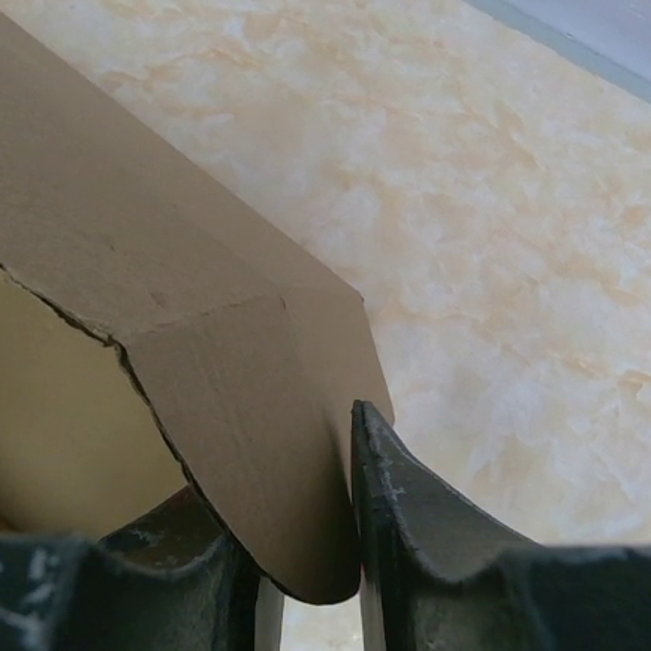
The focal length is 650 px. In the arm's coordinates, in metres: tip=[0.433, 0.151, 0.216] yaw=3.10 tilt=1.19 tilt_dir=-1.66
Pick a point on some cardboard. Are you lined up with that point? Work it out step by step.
Cardboard: pixel (126, 264)
Spot straight below the gripper: (284, 485)
Gap right in the picture ≈ -0.034 m
Gap up in the picture ≈ 0.011 m
Picture right, in the arm's axes = (cos(yaw), sin(yaw)) = (cos(3.10), sin(3.10)) = (-0.999, 0.042)
Picture up, in the arm's axes = (-sin(yaw), cos(yaw)) = (-0.042, -0.999)
Move = gap right · picture right + gap up · picture up = -0.034 · (-0.999, 0.042) + 0.011 · (-0.042, -0.999) = (0.034, -0.012) m
Target = tip + move = (0.433, 0.151) + (0.034, -0.012) = (0.467, 0.139) m
Length of the move = √(0.034² + (-0.012)²) = 0.036 m
Lined up (within 0.02 m)? 0.036 ≥ 0.02, so no
